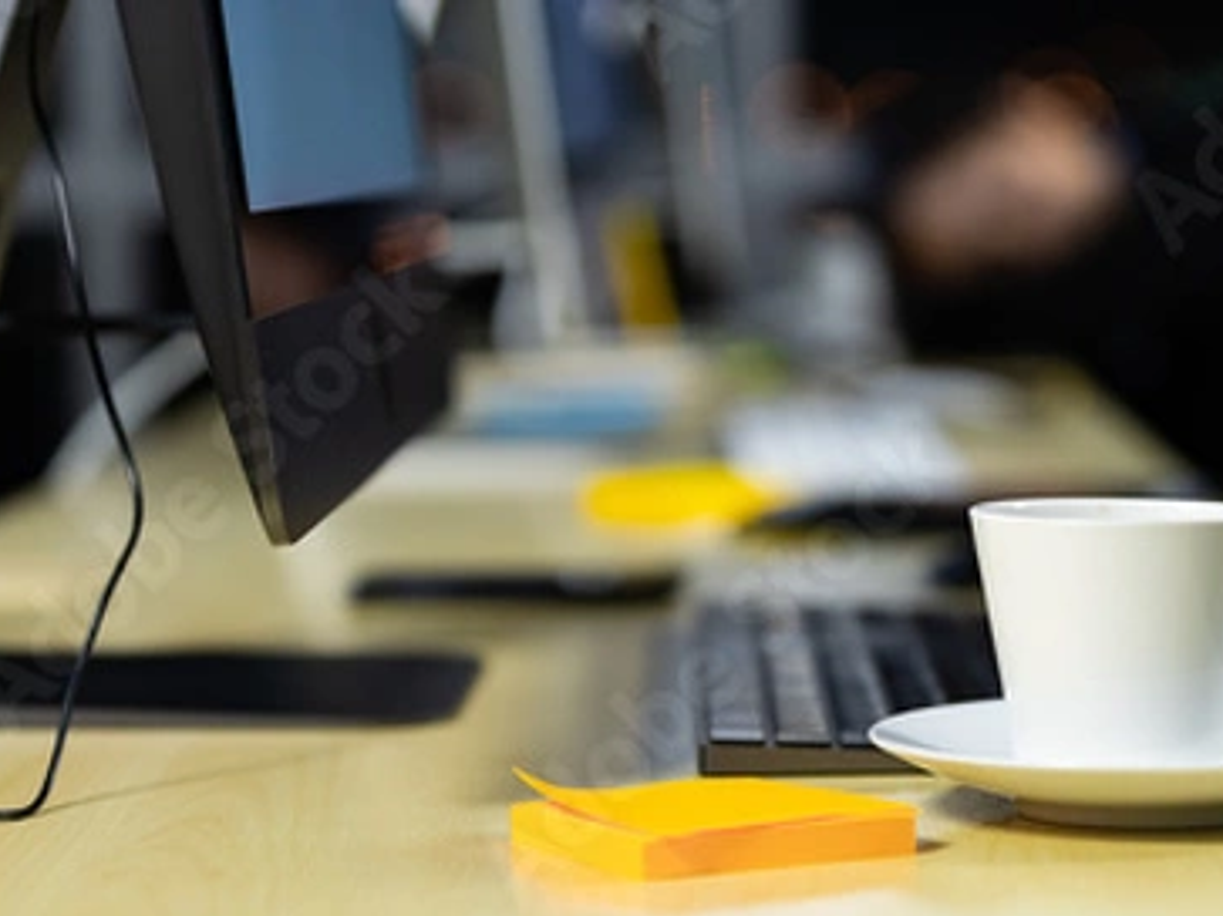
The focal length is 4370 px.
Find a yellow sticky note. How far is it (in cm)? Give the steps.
Location: (709, 826)
Endpoints: (510, 826), (914, 826)
Apparent size = 914 - 510 = 404 px
Real size ~ 10.2 cm
Depth = focal length * real size / apparent size = 4370 * 10.2 / 404 = 110.3 cm
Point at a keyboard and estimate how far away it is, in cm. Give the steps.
Location: (827, 681)
Endpoints: (699, 702), (992, 655)
Apparent size = sqrt((992 - 699)**2 + (702 - 655)**2) = 297 px
Real size ~ 9.1 cm
Depth = focal length * real size / apparent size = 4370 * 9.1 / 297 = 133.9 cm
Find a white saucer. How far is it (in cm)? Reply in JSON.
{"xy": [1150, 789], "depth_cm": 111.2}
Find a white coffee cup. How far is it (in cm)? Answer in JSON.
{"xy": [1150, 624], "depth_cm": 112.5}
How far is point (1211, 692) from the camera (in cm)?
113.3
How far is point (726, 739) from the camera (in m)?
1.218
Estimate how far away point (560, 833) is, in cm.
111.2
